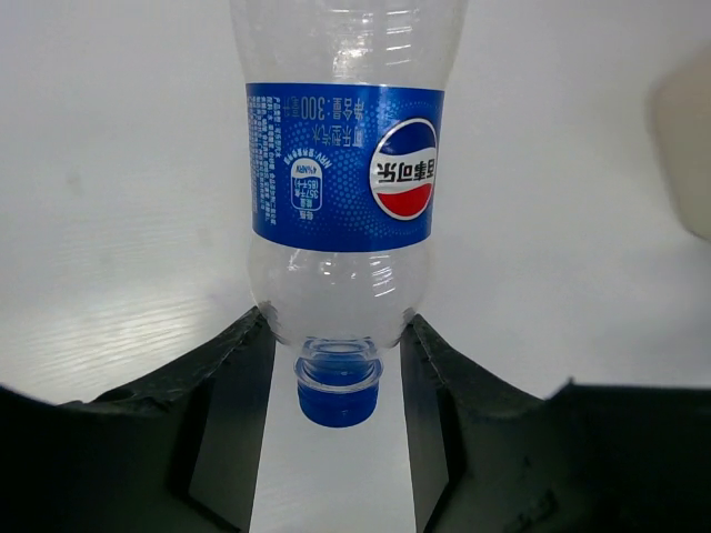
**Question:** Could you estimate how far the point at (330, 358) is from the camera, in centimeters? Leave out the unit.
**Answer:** 12.3

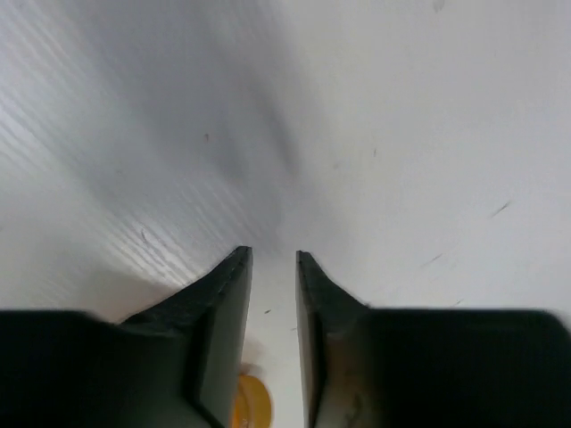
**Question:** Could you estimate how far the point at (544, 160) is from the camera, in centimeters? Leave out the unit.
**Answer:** 21.5

